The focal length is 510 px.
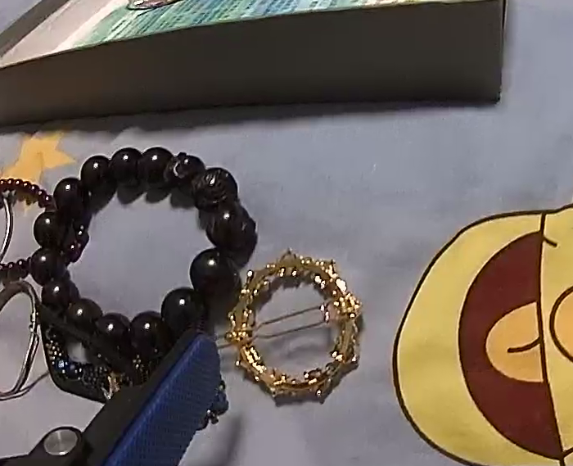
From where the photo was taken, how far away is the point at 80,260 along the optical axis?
177 millimetres

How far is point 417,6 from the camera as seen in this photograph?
0.423ft

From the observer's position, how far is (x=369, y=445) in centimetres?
11.9

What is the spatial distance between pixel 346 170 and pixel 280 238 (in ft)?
0.09

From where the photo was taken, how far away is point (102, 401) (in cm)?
15.2

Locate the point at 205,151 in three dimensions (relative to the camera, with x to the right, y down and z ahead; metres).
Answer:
(-0.029, -0.028, 0.176)

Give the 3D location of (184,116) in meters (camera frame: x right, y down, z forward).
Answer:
(-0.041, -0.044, 0.192)

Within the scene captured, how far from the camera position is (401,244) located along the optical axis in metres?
0.13

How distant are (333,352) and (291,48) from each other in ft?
0.31

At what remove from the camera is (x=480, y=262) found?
124mm

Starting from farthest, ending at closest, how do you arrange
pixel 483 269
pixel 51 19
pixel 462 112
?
1. pixel 51 19
2. pixel 462 112
3. pixel 483 269

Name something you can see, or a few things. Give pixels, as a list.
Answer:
- black bead bracelet [151,234]
- gold ring brooch [294,326]

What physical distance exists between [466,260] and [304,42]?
0.275 ft

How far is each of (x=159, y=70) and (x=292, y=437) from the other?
0.14 meters

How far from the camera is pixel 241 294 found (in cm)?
14.7

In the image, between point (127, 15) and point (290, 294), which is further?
point (127, 15)

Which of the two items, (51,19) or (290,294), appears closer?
(290,294)

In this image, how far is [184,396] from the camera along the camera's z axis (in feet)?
0.33
